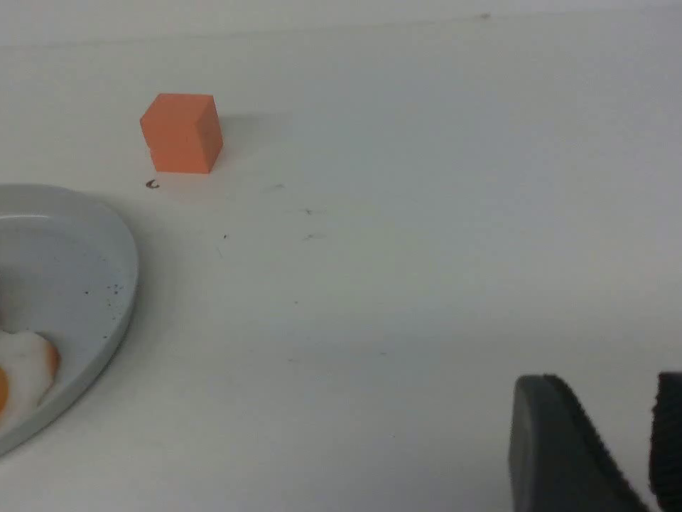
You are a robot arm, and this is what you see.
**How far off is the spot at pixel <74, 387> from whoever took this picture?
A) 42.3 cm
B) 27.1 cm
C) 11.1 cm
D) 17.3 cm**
B

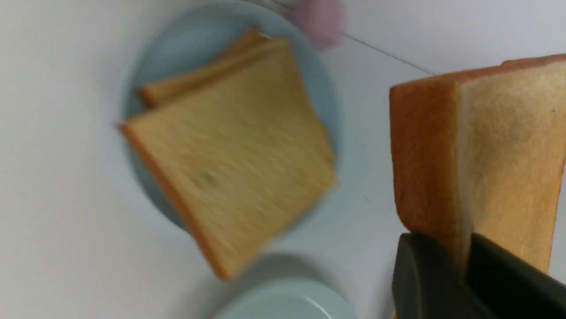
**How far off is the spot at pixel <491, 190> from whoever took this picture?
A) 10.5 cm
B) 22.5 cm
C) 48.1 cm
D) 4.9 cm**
A

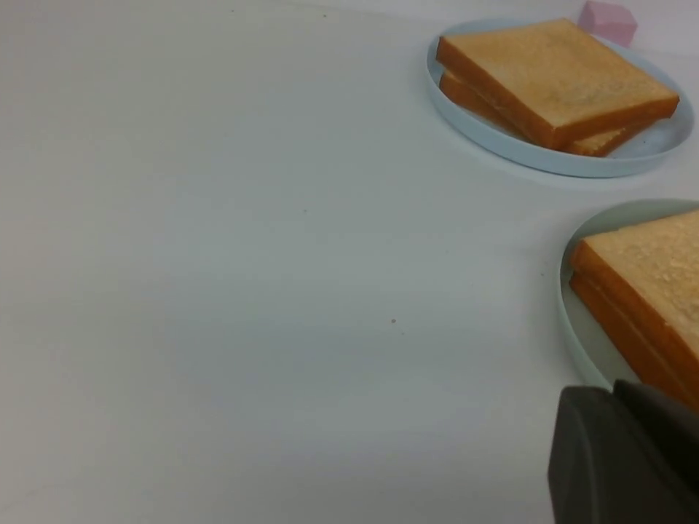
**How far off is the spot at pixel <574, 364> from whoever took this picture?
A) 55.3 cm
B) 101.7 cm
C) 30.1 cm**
C

